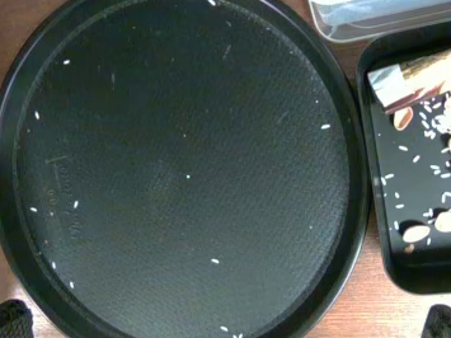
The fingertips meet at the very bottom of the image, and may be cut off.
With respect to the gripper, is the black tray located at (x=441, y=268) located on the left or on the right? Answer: right
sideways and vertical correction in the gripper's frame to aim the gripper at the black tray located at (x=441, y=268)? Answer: right 165 mm, down 126 mm
